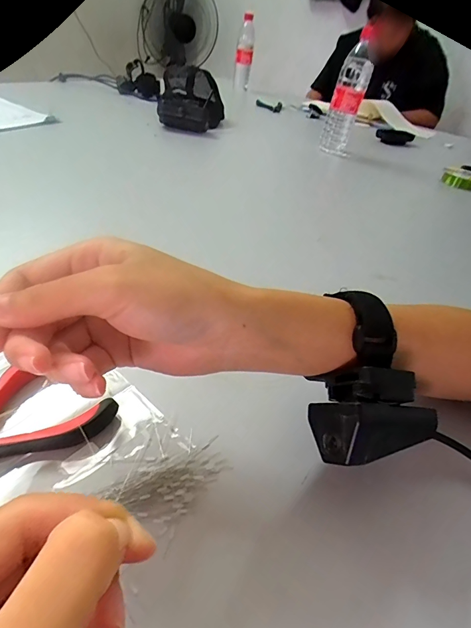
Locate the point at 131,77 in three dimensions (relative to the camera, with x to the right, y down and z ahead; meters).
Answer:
(-0.298, -0.678, 1.056)

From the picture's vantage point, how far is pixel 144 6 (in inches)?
83.64

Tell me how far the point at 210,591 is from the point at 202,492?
0.044 metres

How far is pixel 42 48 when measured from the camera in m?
1.841

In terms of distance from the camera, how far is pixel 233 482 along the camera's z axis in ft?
0.688

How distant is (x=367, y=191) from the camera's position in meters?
0.833

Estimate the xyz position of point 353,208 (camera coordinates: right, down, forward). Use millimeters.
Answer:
(288, -257, 896)

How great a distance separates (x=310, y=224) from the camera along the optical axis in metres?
1.017

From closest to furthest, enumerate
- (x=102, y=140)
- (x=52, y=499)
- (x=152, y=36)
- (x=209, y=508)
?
(x=52, y=499), (x=209, y=508), (x=102, y=140), (x=152, y=36)

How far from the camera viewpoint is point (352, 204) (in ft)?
2.925

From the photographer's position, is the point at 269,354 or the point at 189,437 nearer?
the point at 269,354

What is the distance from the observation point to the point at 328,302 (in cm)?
20.0

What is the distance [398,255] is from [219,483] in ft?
2.725

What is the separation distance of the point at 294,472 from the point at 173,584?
0.281 ft

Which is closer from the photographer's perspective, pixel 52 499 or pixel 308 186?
pixel 52 499

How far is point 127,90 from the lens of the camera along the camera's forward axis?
41.81 inches

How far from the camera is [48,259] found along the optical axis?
0.170 metres

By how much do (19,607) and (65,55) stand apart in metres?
2.392

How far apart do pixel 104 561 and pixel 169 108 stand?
0.872 metres

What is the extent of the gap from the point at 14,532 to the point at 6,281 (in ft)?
0.347

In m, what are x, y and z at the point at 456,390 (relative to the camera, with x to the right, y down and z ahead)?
(0.146, 0.050, 0.245)

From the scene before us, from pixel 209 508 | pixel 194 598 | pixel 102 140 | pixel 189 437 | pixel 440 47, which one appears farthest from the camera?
pixel 440 47

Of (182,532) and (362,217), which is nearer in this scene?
(182,532)
